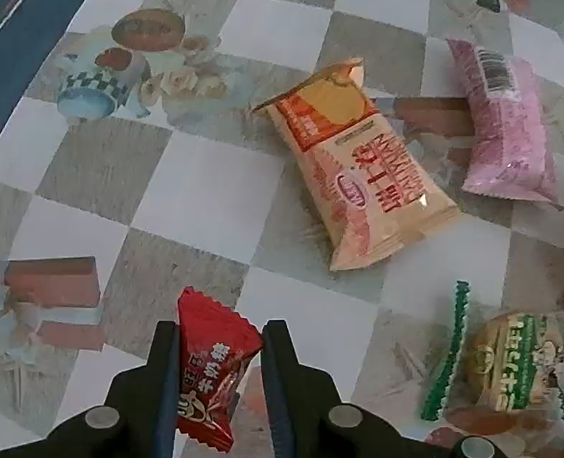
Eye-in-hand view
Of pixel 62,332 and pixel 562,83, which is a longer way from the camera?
pixel 562,83
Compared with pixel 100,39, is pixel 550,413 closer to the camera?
Yes
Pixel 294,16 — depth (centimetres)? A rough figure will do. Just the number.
27
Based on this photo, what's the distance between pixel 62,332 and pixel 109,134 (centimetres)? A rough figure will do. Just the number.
12
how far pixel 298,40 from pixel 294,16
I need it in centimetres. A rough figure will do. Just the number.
2
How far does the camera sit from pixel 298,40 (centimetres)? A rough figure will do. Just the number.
26
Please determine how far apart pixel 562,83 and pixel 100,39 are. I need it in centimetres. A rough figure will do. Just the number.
33
